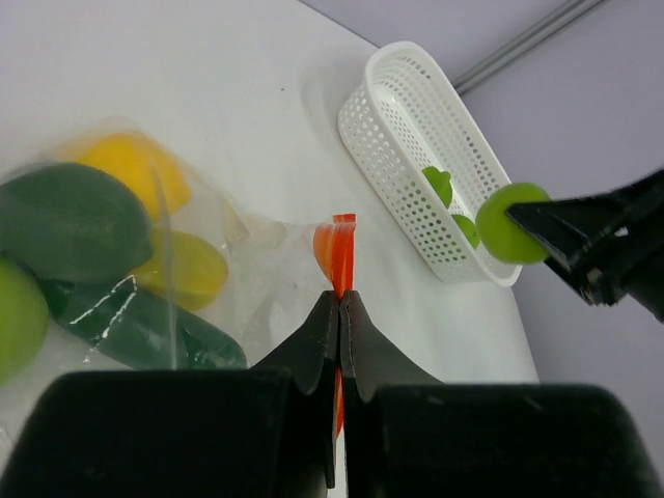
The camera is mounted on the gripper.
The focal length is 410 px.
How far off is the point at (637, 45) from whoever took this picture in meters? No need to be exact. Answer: 0.66 metres
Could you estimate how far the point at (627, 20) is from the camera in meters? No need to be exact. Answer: 0.67 metres
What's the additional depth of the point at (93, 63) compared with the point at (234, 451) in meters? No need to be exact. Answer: 0.31 metres
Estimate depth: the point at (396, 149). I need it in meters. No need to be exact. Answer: 0.48 metres
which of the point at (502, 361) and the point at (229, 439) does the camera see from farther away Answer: The point at (502, 361)
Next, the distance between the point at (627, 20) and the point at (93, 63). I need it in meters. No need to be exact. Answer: 0.79 metres
